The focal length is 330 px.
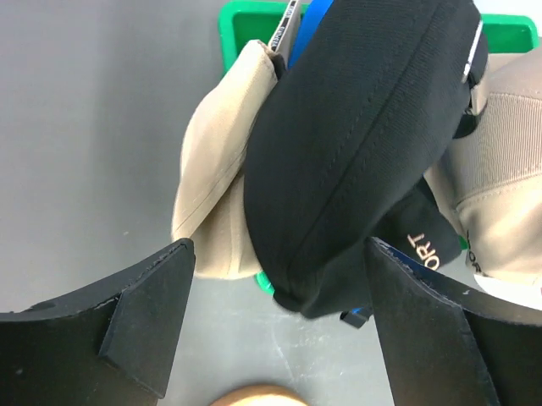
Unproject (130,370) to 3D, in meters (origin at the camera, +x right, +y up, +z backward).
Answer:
(-0.039, -0.045, -0.088)

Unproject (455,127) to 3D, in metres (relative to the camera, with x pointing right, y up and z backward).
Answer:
(0.071, 0.030, -0.129)

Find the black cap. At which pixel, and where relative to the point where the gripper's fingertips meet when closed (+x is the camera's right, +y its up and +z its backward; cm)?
[364, 144], offset (3.3, 4.2, 2.4)

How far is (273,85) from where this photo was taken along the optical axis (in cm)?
16.7

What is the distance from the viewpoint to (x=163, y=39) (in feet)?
1.016

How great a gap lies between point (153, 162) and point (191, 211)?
148 mm

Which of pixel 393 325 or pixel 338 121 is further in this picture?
pixel 338 121

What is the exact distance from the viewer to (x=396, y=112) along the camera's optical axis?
0.121 meters

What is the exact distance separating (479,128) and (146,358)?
24.1cm

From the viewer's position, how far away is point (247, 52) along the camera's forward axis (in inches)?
6.07

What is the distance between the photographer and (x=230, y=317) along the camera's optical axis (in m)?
0.318

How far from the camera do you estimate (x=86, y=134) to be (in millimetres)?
287

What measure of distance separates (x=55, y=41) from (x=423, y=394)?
1.171ft

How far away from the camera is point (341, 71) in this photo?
13.1 centimetres

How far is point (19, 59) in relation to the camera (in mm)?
274

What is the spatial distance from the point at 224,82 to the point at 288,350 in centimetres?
27.3

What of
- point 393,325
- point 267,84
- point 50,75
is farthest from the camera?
point 50,75

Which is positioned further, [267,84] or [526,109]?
[526,109]
